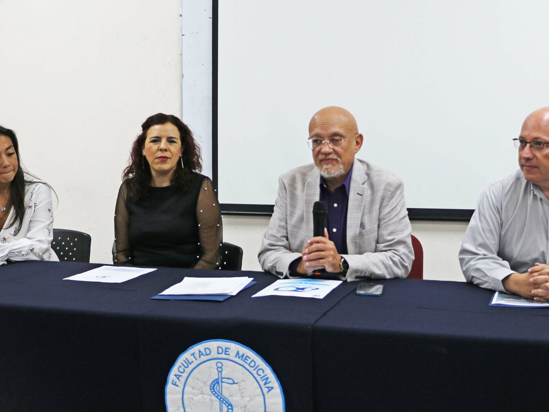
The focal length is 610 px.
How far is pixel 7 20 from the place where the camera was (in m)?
4.17

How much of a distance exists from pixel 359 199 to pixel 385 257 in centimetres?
28

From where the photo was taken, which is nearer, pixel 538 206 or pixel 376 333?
pixel 376 333

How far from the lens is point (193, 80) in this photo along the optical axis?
380 centimetres

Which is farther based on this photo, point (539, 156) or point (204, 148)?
point (204, 148)

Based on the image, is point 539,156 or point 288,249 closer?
point 539,156

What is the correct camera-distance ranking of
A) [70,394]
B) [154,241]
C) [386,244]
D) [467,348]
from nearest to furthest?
[467,348], [70,394], [386,244], [154,241]

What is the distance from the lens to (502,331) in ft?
4.82

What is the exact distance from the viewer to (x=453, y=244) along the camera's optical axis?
134 inches

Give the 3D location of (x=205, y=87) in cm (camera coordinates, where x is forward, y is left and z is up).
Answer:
(378, 41, 73)

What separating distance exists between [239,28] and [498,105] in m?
1.59

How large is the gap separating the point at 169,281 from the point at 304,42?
1.91 meters

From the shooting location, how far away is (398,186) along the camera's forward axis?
2388 mm

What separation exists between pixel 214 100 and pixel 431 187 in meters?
1.40

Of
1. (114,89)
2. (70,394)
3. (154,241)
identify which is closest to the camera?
(70,394)

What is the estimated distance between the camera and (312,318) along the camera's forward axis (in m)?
1.62

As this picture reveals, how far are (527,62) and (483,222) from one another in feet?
4.88

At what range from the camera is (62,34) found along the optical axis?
13.3 ft

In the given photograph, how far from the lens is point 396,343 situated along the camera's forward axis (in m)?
1.50

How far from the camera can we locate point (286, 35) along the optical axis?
3.58 m

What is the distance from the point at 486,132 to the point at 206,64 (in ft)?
5.68

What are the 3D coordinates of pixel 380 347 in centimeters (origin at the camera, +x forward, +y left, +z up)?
(152, -27, -35)

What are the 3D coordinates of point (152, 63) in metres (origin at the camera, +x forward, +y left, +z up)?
(3.88, 0.75, 0.89)
